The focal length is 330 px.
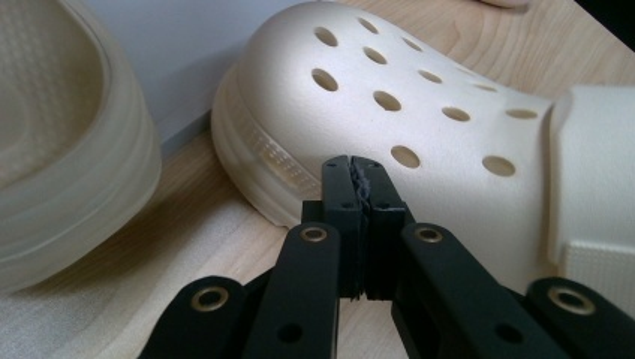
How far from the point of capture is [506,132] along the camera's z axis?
0.340 ft

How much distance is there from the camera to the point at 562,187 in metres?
0.104

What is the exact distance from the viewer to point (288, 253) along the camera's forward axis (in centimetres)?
6.5

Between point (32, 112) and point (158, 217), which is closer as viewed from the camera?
point (32, 112)

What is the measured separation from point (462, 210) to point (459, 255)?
0.038 meters

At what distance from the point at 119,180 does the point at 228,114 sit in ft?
0.155

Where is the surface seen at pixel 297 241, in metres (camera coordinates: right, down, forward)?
(-0.004, 0.013, 0.068)

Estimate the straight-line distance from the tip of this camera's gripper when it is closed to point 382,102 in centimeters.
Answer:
3.2

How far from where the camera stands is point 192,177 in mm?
145

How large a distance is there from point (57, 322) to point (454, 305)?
0.420 feet

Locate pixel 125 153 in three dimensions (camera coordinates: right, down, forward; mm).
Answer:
(-52, -7, 87)

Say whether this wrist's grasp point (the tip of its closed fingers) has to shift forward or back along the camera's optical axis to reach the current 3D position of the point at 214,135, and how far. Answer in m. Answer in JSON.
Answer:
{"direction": "forward", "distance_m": 0.033}

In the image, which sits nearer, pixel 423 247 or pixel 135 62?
pixel 423 247

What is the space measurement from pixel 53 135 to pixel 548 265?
0.150 m

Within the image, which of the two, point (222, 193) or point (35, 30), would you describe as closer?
point (35, 30)

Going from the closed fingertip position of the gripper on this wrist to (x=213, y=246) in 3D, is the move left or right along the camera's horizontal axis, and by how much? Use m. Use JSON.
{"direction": "left", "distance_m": 0.054}

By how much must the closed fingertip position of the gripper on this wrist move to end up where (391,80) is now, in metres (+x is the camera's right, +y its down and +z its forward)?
(0.016, -0.037, 0.003)

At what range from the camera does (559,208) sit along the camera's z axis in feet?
0.341

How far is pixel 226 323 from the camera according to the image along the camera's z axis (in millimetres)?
52

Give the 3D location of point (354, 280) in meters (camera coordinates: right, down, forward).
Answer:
(0.009, 0.025, 0.080)

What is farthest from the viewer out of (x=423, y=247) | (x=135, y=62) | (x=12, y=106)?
(x=135, y=62)

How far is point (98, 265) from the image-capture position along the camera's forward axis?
12.0cm

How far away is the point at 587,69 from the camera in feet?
0.994

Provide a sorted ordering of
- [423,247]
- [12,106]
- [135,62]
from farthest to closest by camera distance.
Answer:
1. [135,62]
2. [12,106]
3. [423,247]

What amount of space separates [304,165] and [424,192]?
0.039 metres

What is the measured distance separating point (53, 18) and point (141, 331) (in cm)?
10.4

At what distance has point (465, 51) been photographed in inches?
9.91
